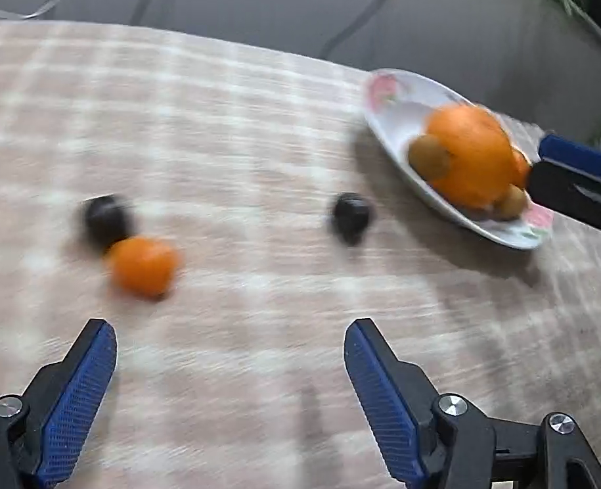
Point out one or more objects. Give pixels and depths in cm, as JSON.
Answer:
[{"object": "checked cloth", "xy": [239, 99], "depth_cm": 26.1}, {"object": "floral white plate", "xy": [397, 99], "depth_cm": 30.1}, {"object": "small mandarin", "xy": [144, 265], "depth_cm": 14.7}]

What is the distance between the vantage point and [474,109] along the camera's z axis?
0.248 meters

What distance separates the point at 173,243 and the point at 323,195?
95mm

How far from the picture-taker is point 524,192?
268 mm

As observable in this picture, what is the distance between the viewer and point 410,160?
0.742 ft

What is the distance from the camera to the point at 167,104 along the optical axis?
0.760 feet

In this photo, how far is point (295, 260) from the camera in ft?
0.652

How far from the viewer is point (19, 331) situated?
124 millimetres

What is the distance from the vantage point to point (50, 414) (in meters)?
0.067

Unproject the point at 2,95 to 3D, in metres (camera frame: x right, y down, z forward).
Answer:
(-0.181, -0.092, 0.187)

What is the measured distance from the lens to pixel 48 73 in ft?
0.693

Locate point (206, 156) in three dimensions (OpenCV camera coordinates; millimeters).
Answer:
(-52, -49, 218)

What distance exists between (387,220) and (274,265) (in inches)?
3.39

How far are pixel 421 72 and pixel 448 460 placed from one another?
0.593m

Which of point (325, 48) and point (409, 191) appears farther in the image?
point (325, 48)

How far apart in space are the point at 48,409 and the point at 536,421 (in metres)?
0.240

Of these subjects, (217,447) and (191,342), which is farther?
(191,342)

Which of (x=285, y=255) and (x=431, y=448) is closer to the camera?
(x=431, y=448)
